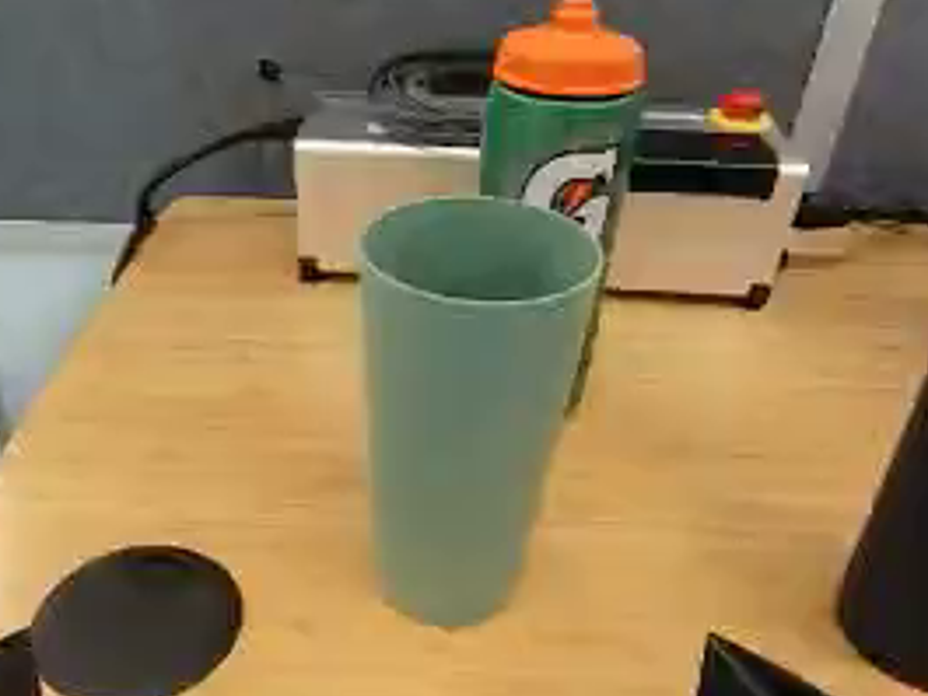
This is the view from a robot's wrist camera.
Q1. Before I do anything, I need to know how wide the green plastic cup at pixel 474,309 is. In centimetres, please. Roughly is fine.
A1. 7

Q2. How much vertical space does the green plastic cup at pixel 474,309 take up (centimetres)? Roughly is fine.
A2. 17

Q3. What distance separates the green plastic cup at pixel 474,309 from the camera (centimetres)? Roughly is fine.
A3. 27

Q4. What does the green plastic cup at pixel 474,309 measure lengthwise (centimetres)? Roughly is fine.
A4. 18

